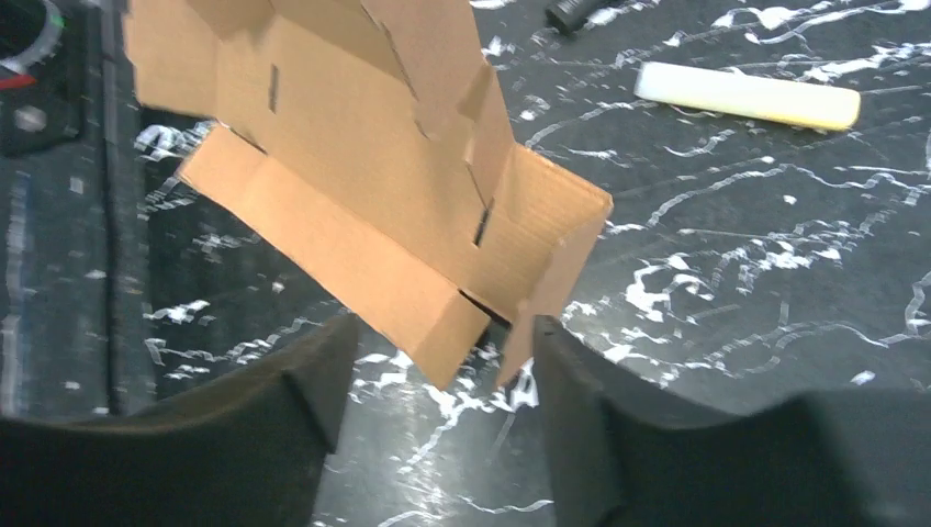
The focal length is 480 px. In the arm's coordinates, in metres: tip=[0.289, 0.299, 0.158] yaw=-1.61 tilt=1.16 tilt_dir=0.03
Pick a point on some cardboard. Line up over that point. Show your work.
Cardboard: at (363, 159)
Going straight down, the gripper lands at: (487, 363)
Error right in the image ≈ -0.067 m
Error up in the image ≈ 0.115 m
Image right, in the arm's axes = (cos(yaw), sin(yaw)) = (cos(-1.61), sin(-1.61)) = (-0.039, -0.999)
Image up, in the arm's axes = (-sin(yaw), cos(yaw)) = (0.999, -0.039)
Move = error right · image right + error up · image up = -0.067 · (-0.039, -0.999) + 0.115 · (0.999, -0.039) = (0.117, 0.062) m
New position = tip + move = (0.289, 0.299) + (0.117, 0.062) = (0.406, 0.361) m
Length of the move = √(0.117² + 0.062²) = 0.132 m
Lined up to begin with (within 0.02 m)? 0.132 ≥ 0.02, so no
